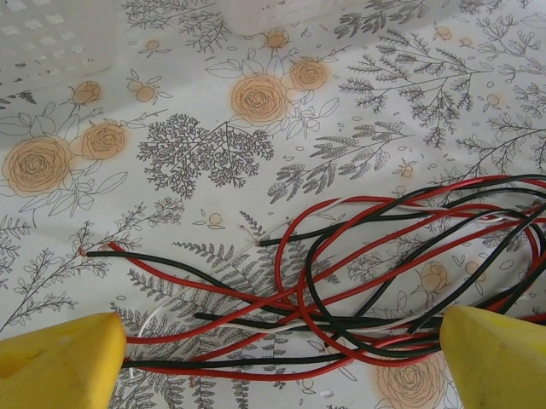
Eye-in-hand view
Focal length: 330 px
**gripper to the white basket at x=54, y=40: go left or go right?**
left

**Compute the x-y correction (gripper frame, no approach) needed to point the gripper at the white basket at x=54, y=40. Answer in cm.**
12.2 to the left / 7.4 up

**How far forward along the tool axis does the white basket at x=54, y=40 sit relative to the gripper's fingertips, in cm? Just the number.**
12.9

